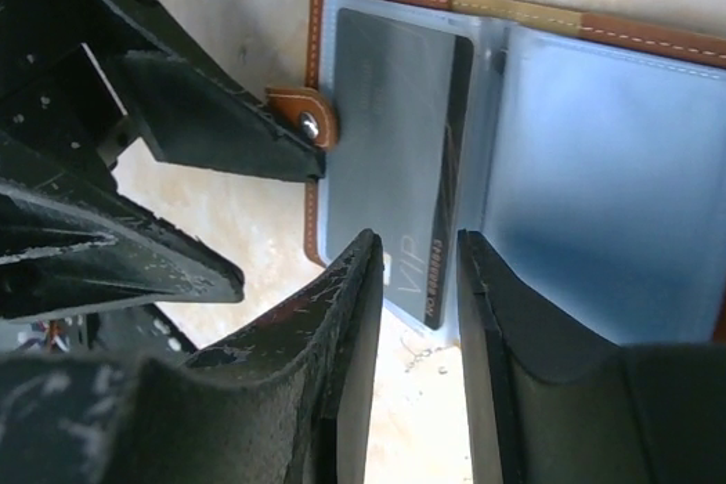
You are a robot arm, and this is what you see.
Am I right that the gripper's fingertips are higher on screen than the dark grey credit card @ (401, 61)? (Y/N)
N.

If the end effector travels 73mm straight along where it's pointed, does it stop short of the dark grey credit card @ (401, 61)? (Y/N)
N.

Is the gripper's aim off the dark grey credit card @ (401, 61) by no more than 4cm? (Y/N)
Y.

